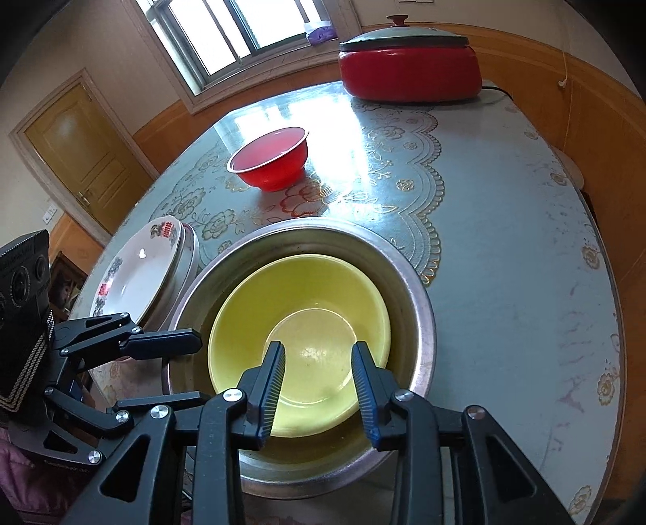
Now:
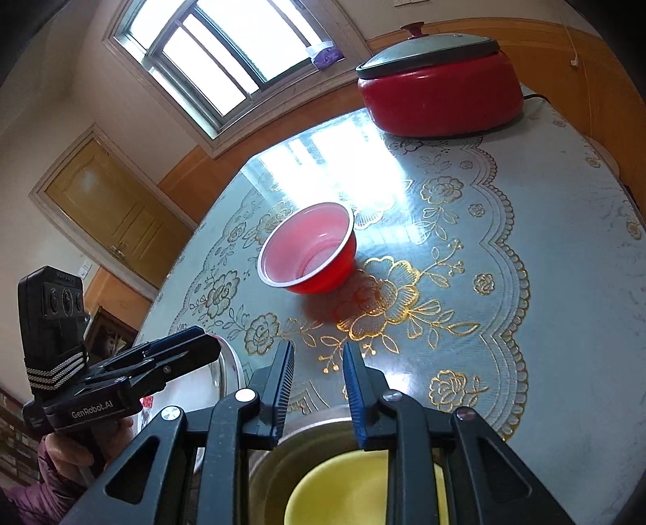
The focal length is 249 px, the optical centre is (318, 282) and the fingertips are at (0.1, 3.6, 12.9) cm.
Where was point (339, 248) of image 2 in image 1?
[292, 147]
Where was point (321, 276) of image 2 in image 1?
[275, 167]
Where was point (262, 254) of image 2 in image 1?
[231, 160]
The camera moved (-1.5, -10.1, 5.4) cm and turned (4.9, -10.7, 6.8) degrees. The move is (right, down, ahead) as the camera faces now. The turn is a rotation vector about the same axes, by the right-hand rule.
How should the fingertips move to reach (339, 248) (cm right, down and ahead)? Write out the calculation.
In image 1: (292, 147)
Lens distortion: too large to triangulate
Depth ≈ 21.6 cm
Right of the camera = (x − centre x) × depth ÷ focal length = (339 − 318) × 21.6 ÷ 249 = 1.8 cm
Down from the camera = (y − centre y) × depth ÷ focal length = (248 − 282) × 21.6 ÷ 249 = -2.9 cm
Offset = (right, down, depth) − fingertips = (1.8, -2.9, 21.6) − (0.1, 3.6, 12.9) = (1.7, -6.5, 8.7) cm
If I closed now, would that point be between the fingertips? no
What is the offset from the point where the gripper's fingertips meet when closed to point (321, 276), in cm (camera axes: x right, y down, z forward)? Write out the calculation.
In image 1: (275, 167)
Lens distortion: too large to triangulate
Depth ≈ 22.6 cm
Right of the camera = (x − centre x) × depth ÷ focal length = (321 − 318) × 22.6 ÷ 249 = 0.3 cm
Down from the camera = (y − centre y) × depth ÷ focal length = (276 − 282) × 22.6 ÷ 249 = -0.5 cm
Offset = (right, down, depth) − fingertips = (0.3, -0.5, 22.6) − (0.1, 3.6, 12.9) = (0.2, -4.1, 9.7) cm
If I closed now, would that point be between the fingertips? no
